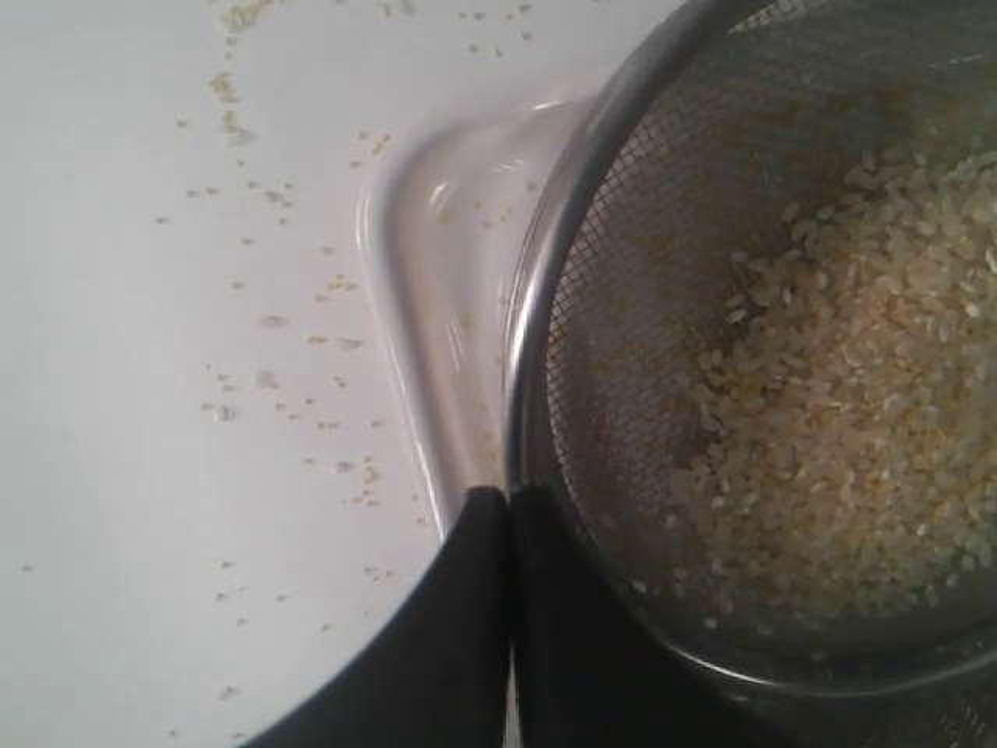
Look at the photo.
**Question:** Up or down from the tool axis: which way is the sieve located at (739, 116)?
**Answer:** up

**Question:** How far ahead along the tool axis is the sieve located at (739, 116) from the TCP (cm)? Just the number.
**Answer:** 8.1

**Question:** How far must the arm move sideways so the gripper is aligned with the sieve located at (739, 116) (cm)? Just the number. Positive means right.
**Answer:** 5.3

